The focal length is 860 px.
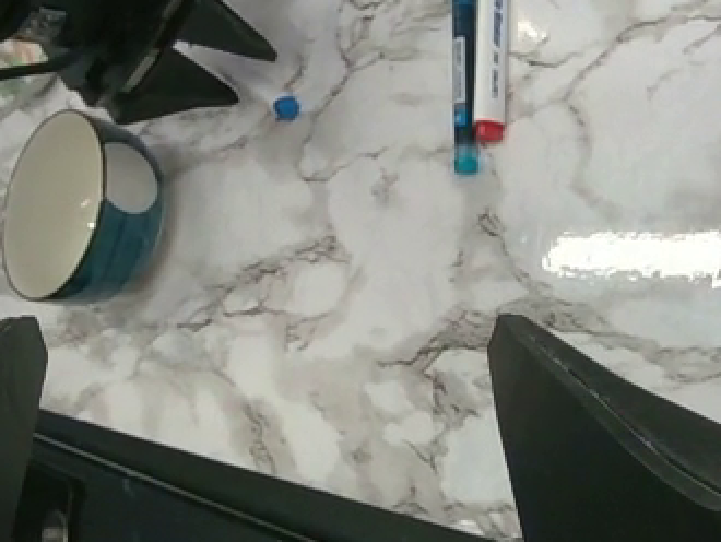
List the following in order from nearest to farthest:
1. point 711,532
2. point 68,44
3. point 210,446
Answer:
point 711,532, point 68,44, point 210,446

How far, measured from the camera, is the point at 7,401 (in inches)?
5.01

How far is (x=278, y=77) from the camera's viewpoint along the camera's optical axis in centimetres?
46.0

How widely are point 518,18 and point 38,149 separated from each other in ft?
0.98

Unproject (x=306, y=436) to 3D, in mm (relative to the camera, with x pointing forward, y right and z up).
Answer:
(409, -26, -77)

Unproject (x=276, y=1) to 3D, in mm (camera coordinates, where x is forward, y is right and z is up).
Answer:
(471, -47, 151)

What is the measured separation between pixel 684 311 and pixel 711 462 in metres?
0.23

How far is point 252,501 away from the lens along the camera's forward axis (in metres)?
0.43

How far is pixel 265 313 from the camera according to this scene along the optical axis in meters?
0.44

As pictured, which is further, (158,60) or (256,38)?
(256,38)

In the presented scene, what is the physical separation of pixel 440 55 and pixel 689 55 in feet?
0.37

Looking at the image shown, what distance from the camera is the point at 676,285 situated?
0.31m

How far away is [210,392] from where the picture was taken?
46.0 centimetres

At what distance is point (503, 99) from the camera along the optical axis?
0.36 meters

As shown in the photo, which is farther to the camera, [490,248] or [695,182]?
[490,248]

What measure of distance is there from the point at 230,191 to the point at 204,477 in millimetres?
155

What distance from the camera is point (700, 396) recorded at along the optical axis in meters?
0.29

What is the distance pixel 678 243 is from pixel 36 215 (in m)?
0.36

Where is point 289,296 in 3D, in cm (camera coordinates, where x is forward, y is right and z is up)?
(43.0, -3.6, -1.2)

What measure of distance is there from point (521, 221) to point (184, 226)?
223mm

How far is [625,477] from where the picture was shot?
0.297 ft

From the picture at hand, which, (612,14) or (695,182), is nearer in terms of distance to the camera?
(695,182)

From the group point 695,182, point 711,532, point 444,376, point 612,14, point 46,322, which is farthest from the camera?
point 46,322
